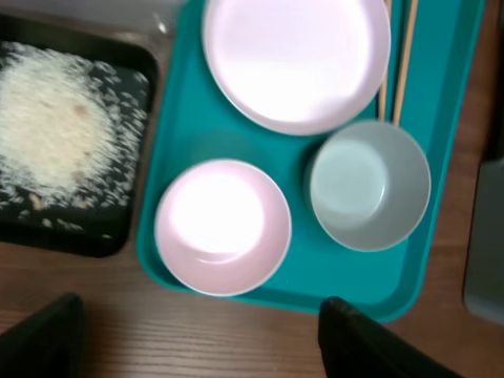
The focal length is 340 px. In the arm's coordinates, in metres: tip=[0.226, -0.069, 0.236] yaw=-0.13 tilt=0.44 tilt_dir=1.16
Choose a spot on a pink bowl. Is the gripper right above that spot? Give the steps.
Pink bowl: pixel (222, 214)
Where the gripper would land: (171, 217)
Gap right in the picture ≈ 0.050 m
Gap up in the picture ≈ 0.001 m
Picture right, in the arm's axes = (cos(yaw), sin(yaw)) = (cos(-0.13), sin(-0.13)) = (0.992, -0.130)
Picture up, in the arm's axes = (-sin(yaw), cos(yaw)) = (0.130, 0.992)
Move = gap right × picture right + gap up × picture up = 0.050 × (0.992, -0.130) + 0.001 × (0.130, 0.992) = (0.050, -0.006) m
Target = tip + move = (0.226, -0.069) + (0.050, -0.006) = (0.276, -0.075) m
Distance to move = √(0.050² + (-0.006)²) = 0.050 m
Lined up (within 0.02 m)? 0.050 ≥ 0.02, so no
